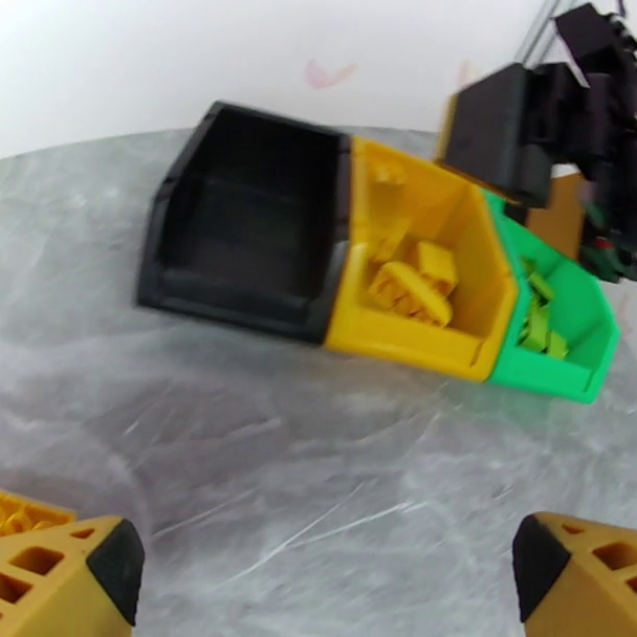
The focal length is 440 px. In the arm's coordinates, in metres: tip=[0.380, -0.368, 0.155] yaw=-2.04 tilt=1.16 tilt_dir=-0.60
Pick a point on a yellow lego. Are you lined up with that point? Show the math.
Yellow lego: at (2, 514)
Where the gripper would land, going straight down: (249, 583)
Offset right in the picture ≈ -0.136 m
Offset up in the picture ≈ 0.004 m
Picture right, in the arm's axes = (cos(yaw), sin(yaw)) = (cos(-2.04), sin(-2.04)) = (-0.452, -0.892)
Picture up, in the arm's axes = (-sin(yaw), cos(yaw)) = (0.892, -0.452)
Move = offset right × picture right + offset up × picture up = -0.136 × (-0.452, -0.892) + 0.004 × (0.892, -0.452) = (0.065, 0.120) m
Target = tip + move = (0.380, -0.368) + (0.065, 0.120) = (0.445, -0.248) m
Distance to move = √(0.065² + 0.120²) = 0.136 m
Lined up (within 0.02 m)? 0.136 ≥ 0.02, so no
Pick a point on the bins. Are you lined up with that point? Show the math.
Bins: at (416, 283)
Where the gripper would land, going straight down: (249, 583)
Offset right in the picture ≈ 0.098 m
Offset up in the picture ≈ 0.205 m
Picture right, in the arm's axes = (cos(yaw), sin(yaw)) = (cos(-2.04), sin(-2.04)) = (-0.452, -0.892)
Picture up, in the arm's axes = (-sin(yaw), cos(yaw)) = (0.892, -0.452)
Move = offset right × picture right + offset up × picture up = 0.098 × (-0.452, -0.892) + 0.205 × (0.892, -0.452) = (0.139, -0.180) m
Target = tip + move = (0.380, -0.368) + (0.139, -0.180) = (0.519, -0.548) m
Distance to move = √(0.139² + (-0.180)²) = 0.227 m
Lined up (within 0.02 m)? 0.227 ≥ 0.02, so no
